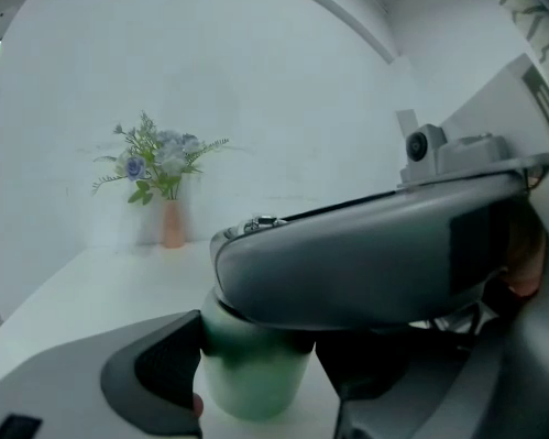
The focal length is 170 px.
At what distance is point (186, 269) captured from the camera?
301 mm

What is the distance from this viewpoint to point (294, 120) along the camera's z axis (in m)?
0.569

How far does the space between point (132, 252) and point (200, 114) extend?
0.424 meters

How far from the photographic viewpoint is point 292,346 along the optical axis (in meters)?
0.086

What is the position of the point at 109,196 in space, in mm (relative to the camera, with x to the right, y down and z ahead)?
(-434, -70, 317)

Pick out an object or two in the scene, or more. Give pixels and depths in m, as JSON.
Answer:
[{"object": "bottle", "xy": [257, 375], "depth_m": 0.085}]

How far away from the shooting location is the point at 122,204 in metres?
0.339

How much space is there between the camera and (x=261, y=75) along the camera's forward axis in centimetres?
47.9

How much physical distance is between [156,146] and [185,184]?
15.1 centimetres

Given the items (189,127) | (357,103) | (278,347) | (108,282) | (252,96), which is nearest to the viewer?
(278,347)

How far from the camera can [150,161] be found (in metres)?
0.289

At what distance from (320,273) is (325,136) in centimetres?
71.6

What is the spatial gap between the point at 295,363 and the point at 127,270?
0.348 metres

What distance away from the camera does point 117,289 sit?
18.7cm

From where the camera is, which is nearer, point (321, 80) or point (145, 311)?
point (145, 311)

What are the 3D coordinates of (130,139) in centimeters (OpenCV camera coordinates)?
(-29.2, -17.5, 25.3)

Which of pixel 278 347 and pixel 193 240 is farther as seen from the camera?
pixel 193 240

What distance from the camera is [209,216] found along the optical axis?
474 millimetres
